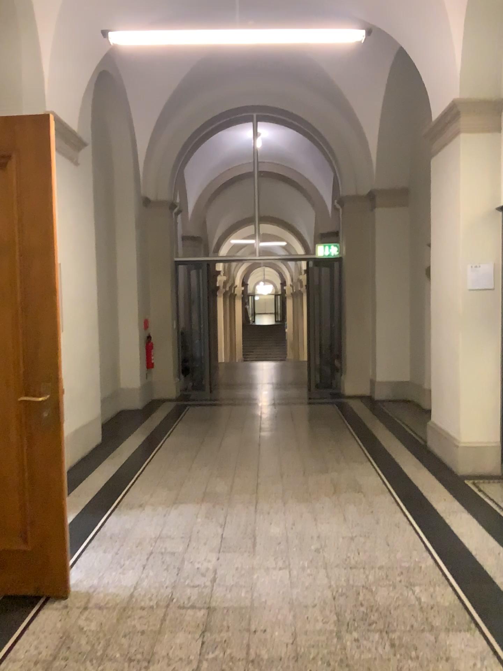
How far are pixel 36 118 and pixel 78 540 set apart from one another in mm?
2425

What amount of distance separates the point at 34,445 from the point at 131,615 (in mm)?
930

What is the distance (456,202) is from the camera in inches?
182

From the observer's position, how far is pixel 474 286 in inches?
182

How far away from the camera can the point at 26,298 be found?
8.89 feet

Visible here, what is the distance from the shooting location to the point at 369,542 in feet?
11.0

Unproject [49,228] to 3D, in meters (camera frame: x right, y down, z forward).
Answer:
(-0.97, -0.50, 2.67)

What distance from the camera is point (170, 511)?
392cm

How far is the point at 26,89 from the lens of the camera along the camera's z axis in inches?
176

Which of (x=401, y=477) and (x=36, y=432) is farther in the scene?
(x=401, y=477)

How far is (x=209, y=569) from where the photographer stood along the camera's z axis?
3.06 metres

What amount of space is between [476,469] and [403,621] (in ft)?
7.89

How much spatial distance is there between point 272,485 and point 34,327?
2.46 m

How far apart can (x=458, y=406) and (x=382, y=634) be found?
2584 mm

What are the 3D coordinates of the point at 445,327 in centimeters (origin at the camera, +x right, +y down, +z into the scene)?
(164, -5, 475)

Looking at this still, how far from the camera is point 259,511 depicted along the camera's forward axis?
391 cm

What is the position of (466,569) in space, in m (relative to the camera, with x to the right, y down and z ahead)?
(1.15, 1.26, 3.01)

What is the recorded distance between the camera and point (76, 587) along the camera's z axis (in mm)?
2889

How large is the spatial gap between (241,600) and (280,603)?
0.63 feet
